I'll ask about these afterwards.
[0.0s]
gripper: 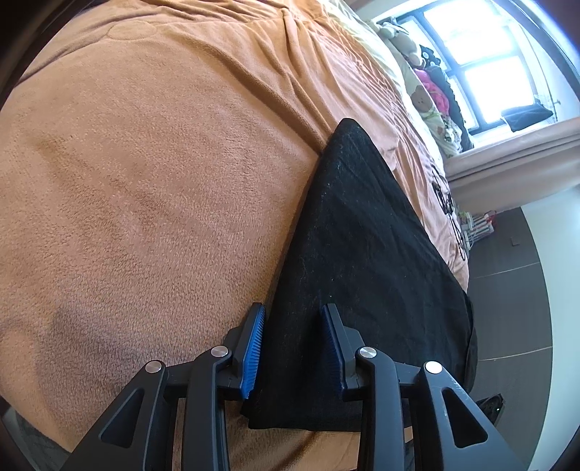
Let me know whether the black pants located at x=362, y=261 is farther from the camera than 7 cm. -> yes
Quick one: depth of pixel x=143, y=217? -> Maybe 8.3 cm.
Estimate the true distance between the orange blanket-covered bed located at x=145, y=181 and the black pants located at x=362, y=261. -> Somewhere around 15.5 cm.
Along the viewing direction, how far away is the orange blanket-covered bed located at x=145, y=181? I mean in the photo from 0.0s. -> Roughly 8.5 cm from the viewpoint.
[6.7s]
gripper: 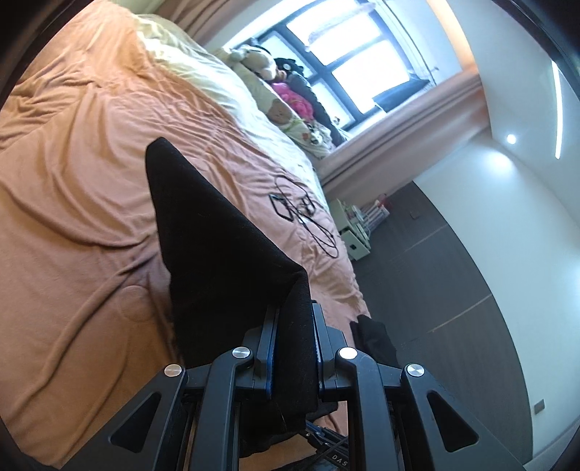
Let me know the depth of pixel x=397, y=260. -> Around 163.4 cm.
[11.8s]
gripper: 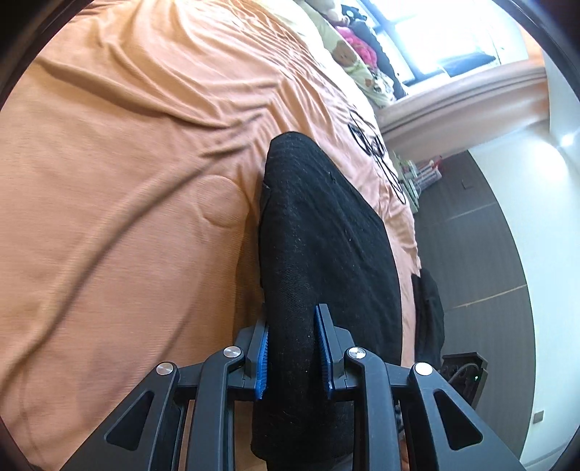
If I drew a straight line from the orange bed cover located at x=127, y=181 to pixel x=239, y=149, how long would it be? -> That's roughly 12.3 cm.
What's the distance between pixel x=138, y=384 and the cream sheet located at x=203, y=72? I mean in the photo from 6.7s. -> Somewhere around 104.0 cm.
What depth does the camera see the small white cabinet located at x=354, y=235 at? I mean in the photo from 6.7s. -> Looks like 168.4 cm.
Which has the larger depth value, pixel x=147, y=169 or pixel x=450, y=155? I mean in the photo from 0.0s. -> Pixel x=450, y=155, it's more distant.
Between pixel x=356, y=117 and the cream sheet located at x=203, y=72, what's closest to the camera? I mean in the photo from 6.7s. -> Going with the cream sheet located at x=203, y=72.
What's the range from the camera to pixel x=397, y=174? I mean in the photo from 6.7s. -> 167.3 cm.
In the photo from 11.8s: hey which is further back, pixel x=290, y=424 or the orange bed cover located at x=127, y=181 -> The orange bed cover located at x=127, y=181 sits farther back.
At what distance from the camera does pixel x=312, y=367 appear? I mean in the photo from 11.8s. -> 9.3 cm or so.
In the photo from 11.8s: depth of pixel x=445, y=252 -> Approximately 135.3 cm.
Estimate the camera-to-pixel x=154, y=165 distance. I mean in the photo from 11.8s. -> About 13.3 cm.
